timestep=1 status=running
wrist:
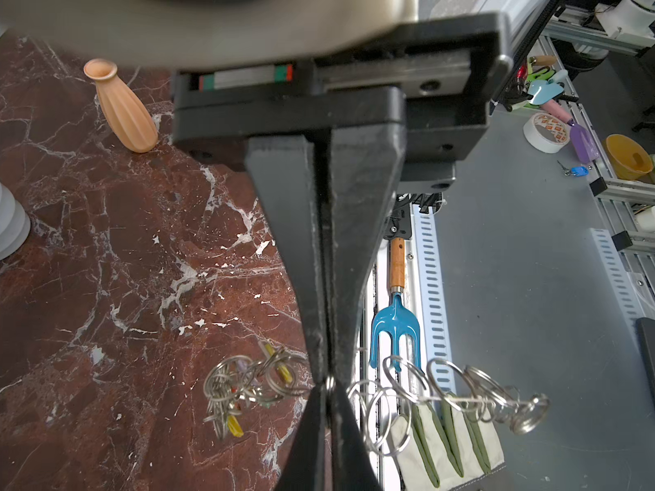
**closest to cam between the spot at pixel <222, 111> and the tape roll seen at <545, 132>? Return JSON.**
{"value": "spot at pixel <222, 111>"}

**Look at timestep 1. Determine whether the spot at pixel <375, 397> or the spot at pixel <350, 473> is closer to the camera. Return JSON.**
{"value": "spot at pixel <350, 473>"}

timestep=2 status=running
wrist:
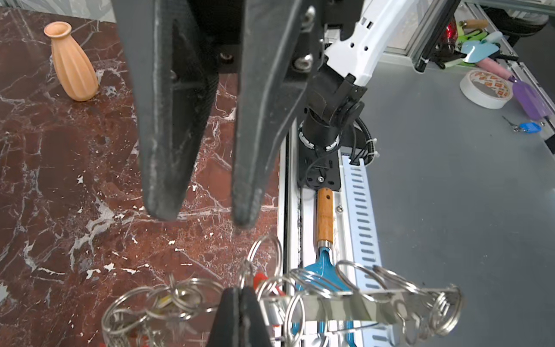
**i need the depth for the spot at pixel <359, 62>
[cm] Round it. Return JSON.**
{"value_cm": 39}

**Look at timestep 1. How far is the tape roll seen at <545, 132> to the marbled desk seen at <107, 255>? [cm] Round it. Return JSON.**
{"value_cm": 87}

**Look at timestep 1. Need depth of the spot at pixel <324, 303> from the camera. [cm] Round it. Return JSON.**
{"value_cm": 9}

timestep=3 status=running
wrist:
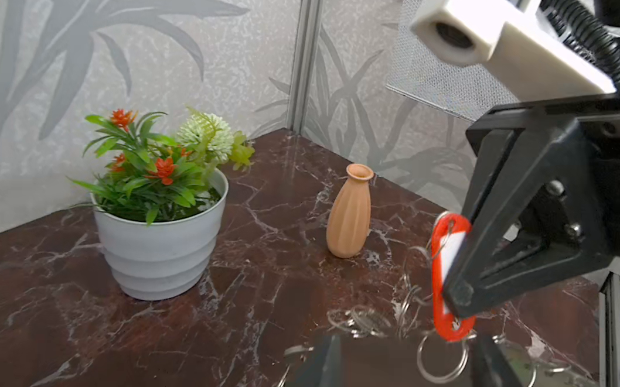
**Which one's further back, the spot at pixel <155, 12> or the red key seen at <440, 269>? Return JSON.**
{"value": "spot at pixel <155, 12>"}

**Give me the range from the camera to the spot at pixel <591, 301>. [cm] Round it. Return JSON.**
{"value_cm": 58}

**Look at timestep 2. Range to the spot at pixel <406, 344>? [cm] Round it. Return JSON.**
{"value_cm": 40}

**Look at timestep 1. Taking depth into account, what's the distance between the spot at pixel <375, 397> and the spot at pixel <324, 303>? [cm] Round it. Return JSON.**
{"value_cm": 33}

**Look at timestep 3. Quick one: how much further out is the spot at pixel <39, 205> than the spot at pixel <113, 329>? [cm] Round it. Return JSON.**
{"value_cm": 14}

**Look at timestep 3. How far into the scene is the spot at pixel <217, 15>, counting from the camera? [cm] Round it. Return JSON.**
{"value_cm": 70}

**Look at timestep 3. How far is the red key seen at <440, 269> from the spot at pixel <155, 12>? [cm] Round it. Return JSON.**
{"value_cm": 61}

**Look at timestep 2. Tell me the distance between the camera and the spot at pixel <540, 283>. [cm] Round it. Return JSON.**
{"value_cm": 48}

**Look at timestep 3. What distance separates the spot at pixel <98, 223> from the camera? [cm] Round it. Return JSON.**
{"value_cm": 47}

